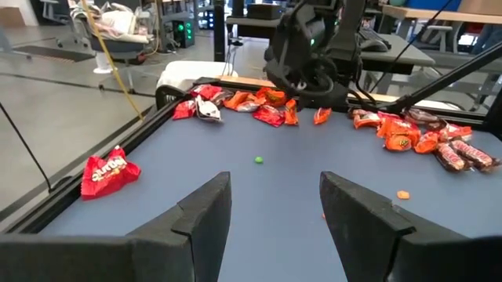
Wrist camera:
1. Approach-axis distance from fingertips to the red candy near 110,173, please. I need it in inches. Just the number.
8.7
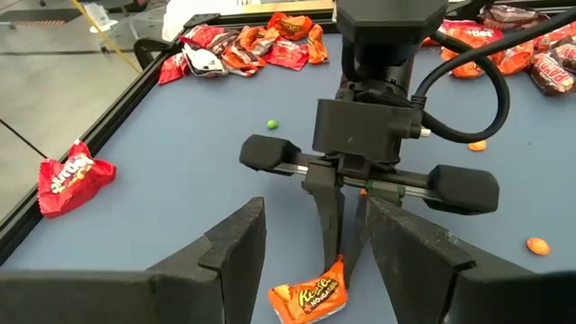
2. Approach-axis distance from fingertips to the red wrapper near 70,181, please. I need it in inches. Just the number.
7.2
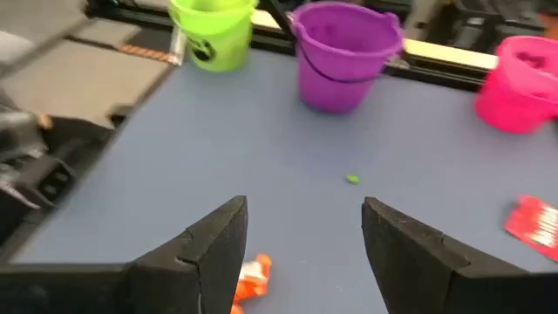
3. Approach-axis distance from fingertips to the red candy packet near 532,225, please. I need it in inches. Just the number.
8.5
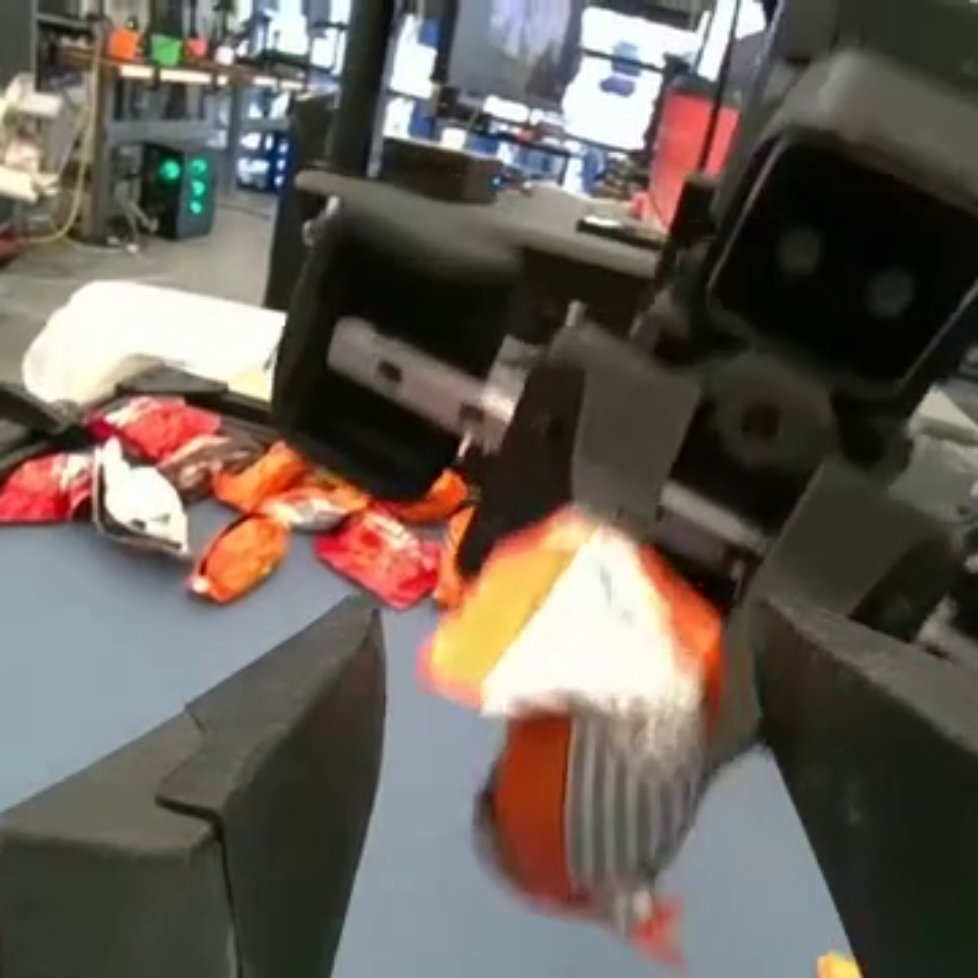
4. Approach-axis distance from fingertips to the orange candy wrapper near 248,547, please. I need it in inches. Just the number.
13.6
